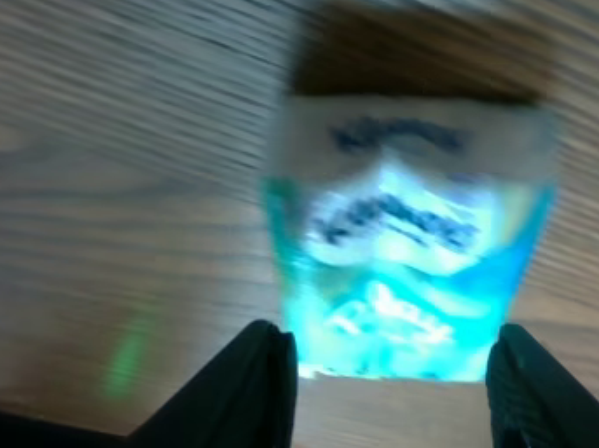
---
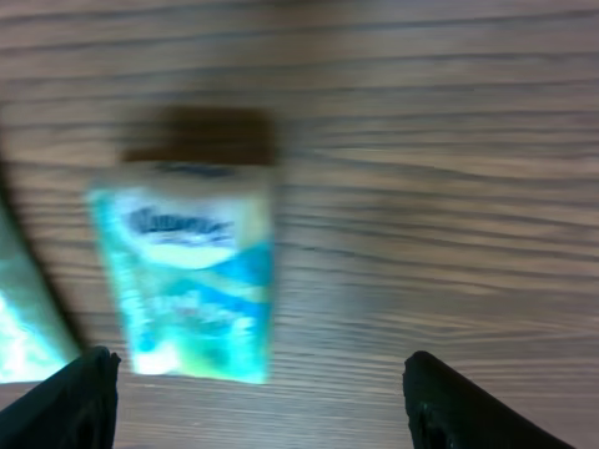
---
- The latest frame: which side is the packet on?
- left
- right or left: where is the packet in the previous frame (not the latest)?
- right
